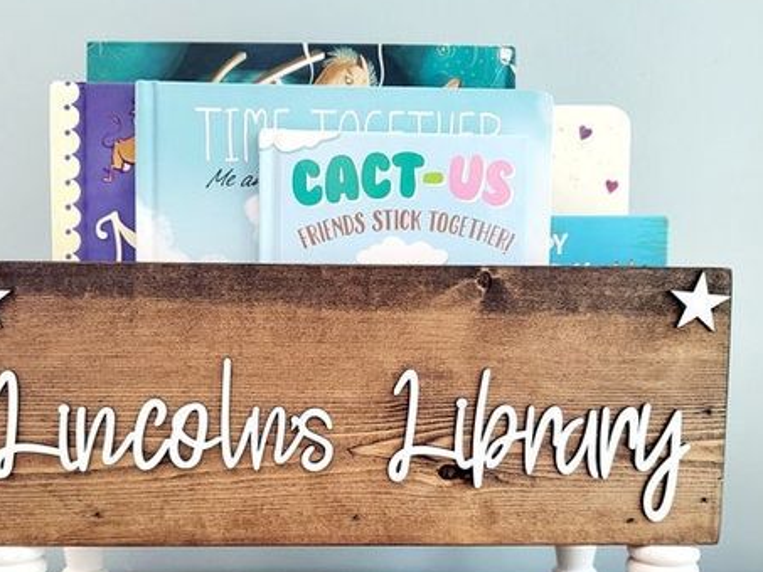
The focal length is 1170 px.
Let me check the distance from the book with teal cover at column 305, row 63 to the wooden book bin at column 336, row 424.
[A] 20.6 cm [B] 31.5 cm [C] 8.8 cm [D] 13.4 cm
A

